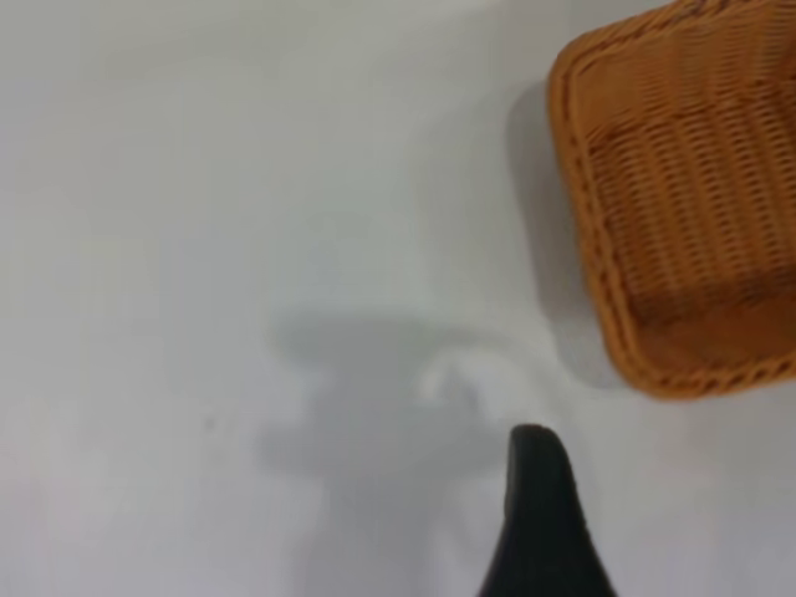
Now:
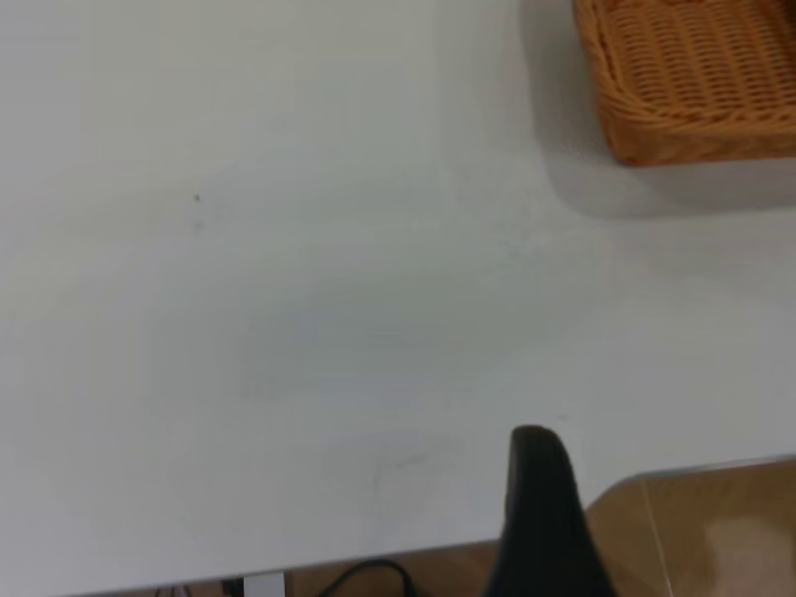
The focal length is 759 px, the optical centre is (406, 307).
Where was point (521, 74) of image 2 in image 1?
[513, 232]
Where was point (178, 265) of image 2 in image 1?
[206, 508]
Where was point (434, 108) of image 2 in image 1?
[428, 290]
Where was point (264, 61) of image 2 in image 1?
[242, 256]
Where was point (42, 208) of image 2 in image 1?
[60, 466]
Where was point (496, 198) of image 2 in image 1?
[503, 388]
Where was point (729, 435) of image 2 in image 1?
out of view
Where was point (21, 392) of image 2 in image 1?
out of view
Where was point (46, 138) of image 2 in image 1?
[41, 386]
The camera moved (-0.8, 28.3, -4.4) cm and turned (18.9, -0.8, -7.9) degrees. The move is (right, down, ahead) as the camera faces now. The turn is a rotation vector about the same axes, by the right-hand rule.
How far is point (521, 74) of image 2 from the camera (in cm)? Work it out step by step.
Same point in image 1: (513, 232)
Lens distortion: small
Corrected for the turn = (513, 232) rotated by (-18.9, 0.8, 7.9) degrees = (519, 502)
Shift in y = 502 - 74 = 428 px
Pixels from centre = 502 - 307 = 195 px
Depth = (focal length × move down - pixels from centre × move ahead) / shift = (759 × 28.3 - 195 × (-4.4)) / 428 = (21479.7 - (-858)) / 428 = 22337.7 / 428 = 52.2 cm
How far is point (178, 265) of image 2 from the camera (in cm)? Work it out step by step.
Same point in image 1: (206, 508)
Lens distortion: small
Corrected for the turn = (206, 508) rotated by (-18.9, 0.8, 7.9) degrees = (139, 775)
Shift in y = 775 - 265 = 510 px
Pixels from centre = 775 - 307 = 468 px
Depth = (focal length × move down - pixels from centre × move ahead) / shift = (759 × 28.3 - 468 × (-4.4)) / 510 = (21479.7 - (-2059.2)) / 510 = 23538.9 / 510 = 46.2 cm
